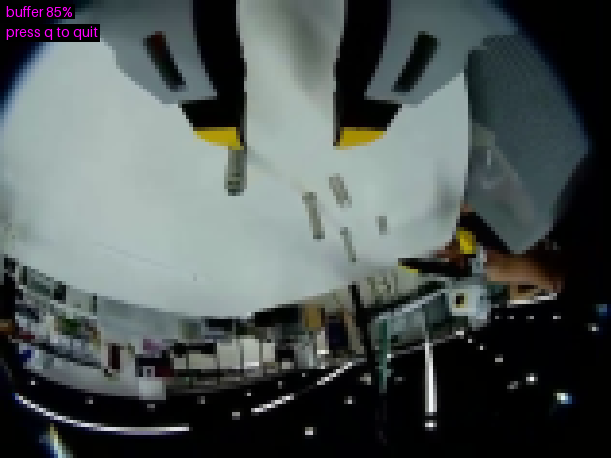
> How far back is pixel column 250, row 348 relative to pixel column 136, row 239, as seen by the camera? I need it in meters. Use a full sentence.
Relative to the camera, pixel column 250, row 348 is deeper than pixel column 136, row 239 by 4.95 metres.
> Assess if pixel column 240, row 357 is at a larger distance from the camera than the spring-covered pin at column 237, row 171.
yep
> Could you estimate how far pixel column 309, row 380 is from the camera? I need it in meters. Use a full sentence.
Looking through the camera, pixel column 309, row 380 is about 4.92 metres away.
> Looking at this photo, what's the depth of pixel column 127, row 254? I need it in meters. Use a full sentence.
In camera coordinates, pixel column 127, row 254 has a depth of 0.30 metres.
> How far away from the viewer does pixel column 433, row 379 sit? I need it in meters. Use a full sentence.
The distance from the camera to pixel column 433, row 379 is 2.82 metres.
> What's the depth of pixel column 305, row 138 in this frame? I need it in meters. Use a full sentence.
The camera depth at pixel column 305, row 138 is 0.18 metres.
